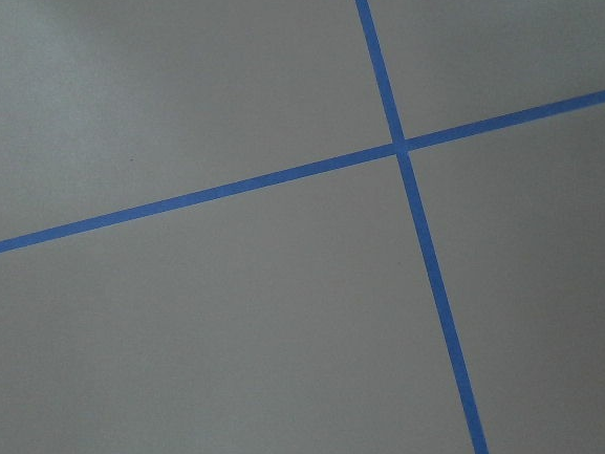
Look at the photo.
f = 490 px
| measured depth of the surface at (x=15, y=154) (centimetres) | 44.1 |
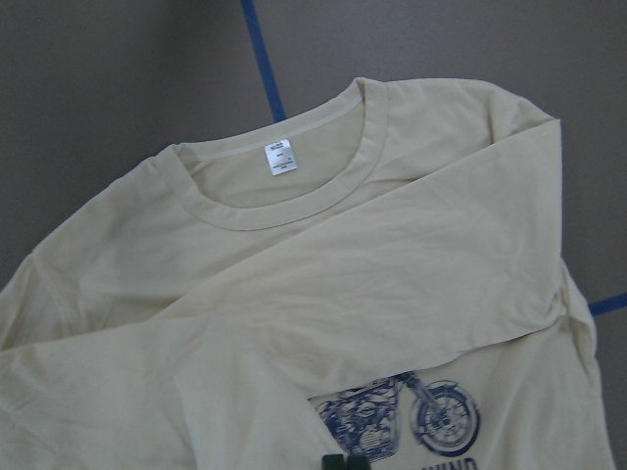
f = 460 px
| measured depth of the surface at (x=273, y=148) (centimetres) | 37.4 |
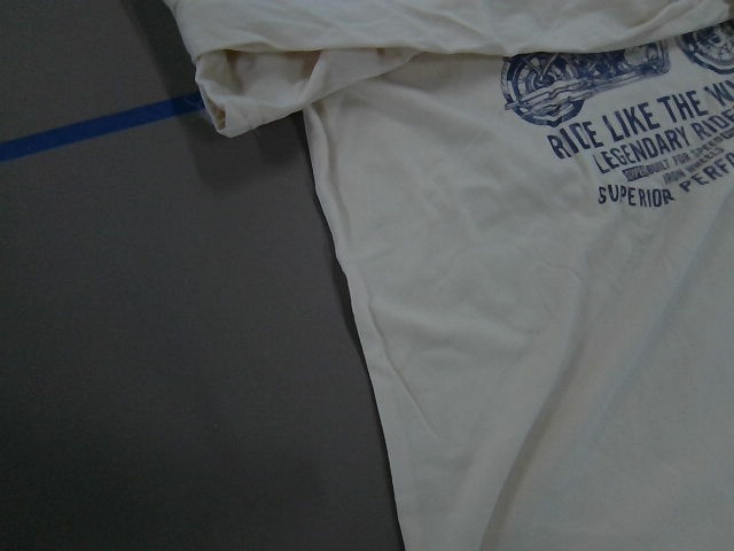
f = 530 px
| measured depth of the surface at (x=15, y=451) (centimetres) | 22.9 |
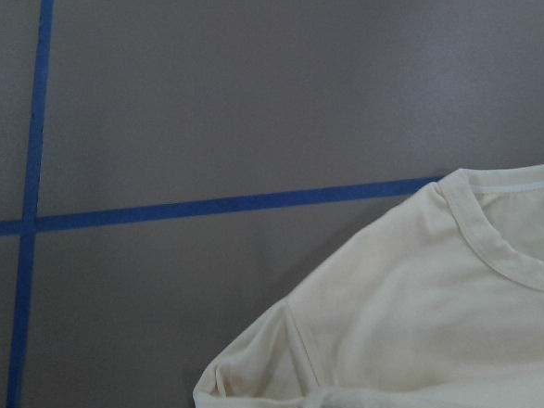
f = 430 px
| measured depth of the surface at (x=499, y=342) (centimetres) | 24.2 |
